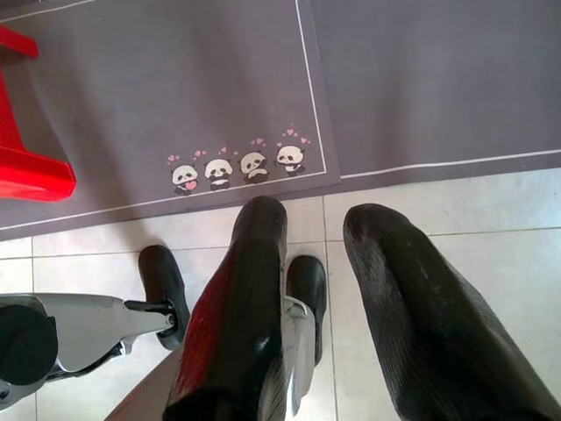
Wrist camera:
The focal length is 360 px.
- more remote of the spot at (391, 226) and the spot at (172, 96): the spot at (172, 96)
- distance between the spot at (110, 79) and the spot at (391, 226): 735 millimeters
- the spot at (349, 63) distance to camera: 622 millimeters
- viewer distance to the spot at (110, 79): 677 millimeters
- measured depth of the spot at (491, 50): 597 millimeters
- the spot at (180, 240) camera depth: 655 millimeters
